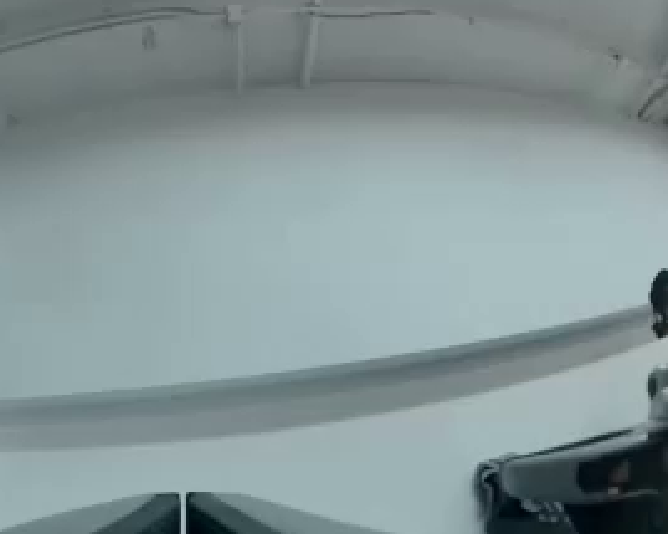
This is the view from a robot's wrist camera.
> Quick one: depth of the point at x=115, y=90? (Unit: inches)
Looks like 64.2 in.
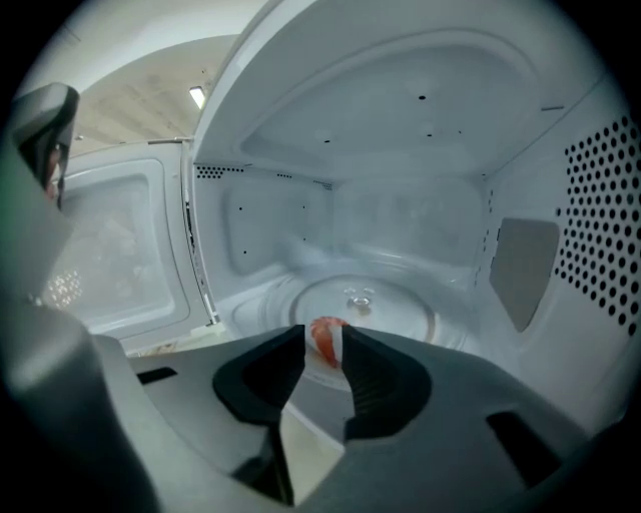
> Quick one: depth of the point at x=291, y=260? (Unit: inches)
Looks like 10.9 in.
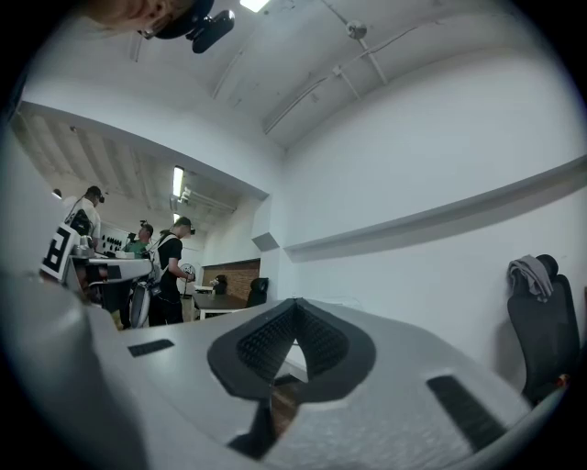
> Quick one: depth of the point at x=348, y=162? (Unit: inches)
Looks like 43.6 in.
